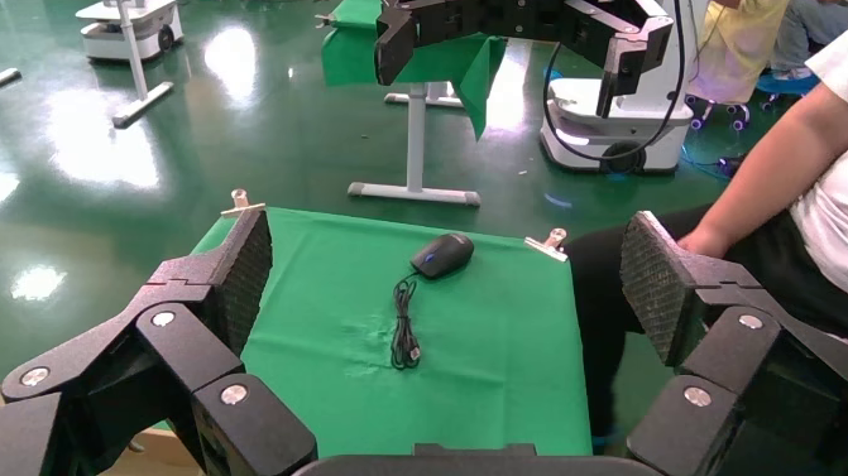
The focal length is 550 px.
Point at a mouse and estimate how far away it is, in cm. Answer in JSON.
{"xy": [444, 255], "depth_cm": 82.0}
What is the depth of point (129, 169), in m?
2.319
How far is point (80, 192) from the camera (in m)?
2.162
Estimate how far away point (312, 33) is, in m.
3.896
